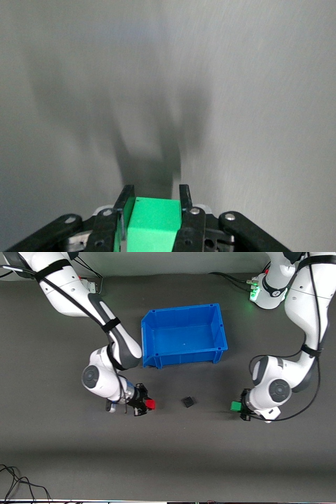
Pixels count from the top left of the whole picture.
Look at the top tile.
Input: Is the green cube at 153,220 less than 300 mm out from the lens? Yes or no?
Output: Yes
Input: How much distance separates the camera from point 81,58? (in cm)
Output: Depth: 15.4 cm.
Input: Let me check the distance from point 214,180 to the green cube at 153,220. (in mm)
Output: My estimate is 63 mm.
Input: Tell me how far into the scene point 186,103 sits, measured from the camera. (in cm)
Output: About 15.7 cm from the camera.
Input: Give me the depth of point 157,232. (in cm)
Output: Point 157,232 sits about 12.7 cm away.
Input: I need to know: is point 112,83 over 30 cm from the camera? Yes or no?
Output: No
